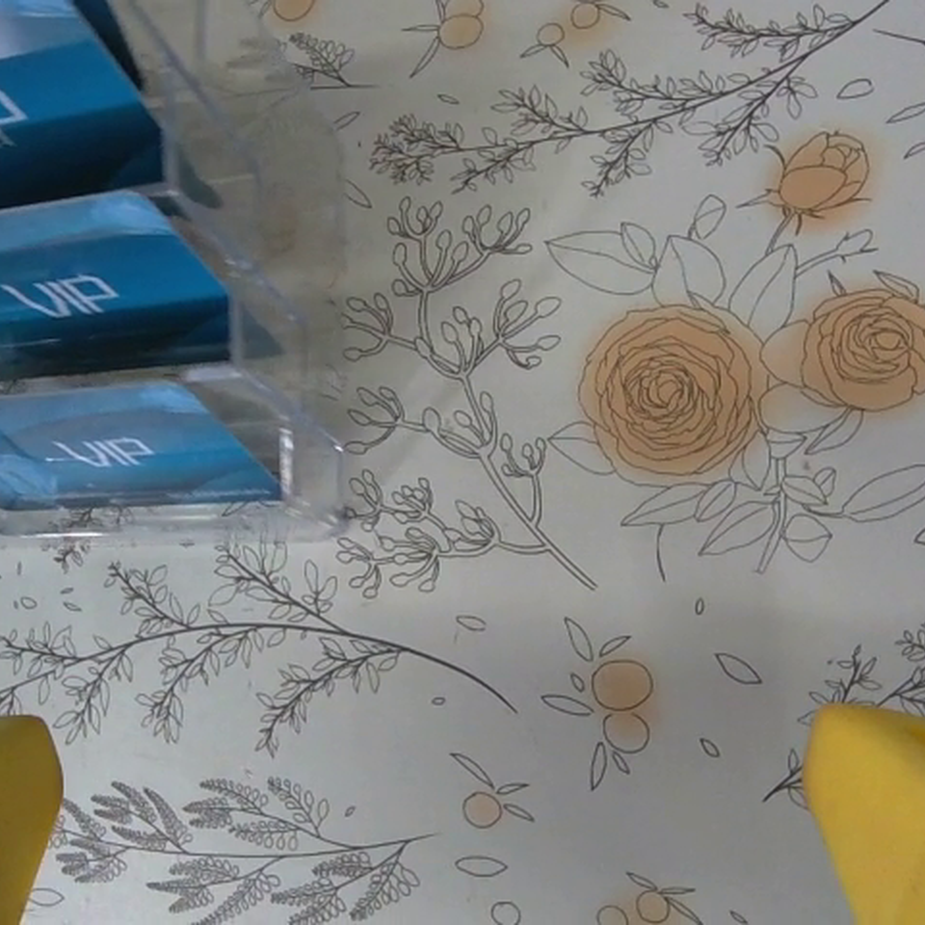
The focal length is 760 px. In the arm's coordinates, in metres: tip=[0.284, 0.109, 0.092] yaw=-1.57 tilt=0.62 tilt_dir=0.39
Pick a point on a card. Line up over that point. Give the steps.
Card: pixel (68, 288)
Going straight down, the gripper lands at: (522, 663)
Offset right in the picture ≈ -0.079 m
Offset up in the picture ≈ 0.077 m
Picture right, in the arm's axes = (cos(yaw), sin(yaw)) = (cos(-1.57), sin(-1.57)) = (0.001, -1.000)
Picture up, in the arm's axes = (-sin(yaw), cos(yaw)) = (1.000, 0.001)
Move = offset right × picture right + offset up × picture up = -0.079 × (0.001, -1.000) + 0.077 × (1.000, 0.001) = (0.077, 0.079) m
Target = tip + move = (0.284, 0.109) + (0.077, 0.079) = (0.361, 0.188) m
Length of the move = √(0.077² + 0.079²) = 0.110 m
Lined up to begin with (within 0.02 m)? 0.110 ≥ 0.02, so no
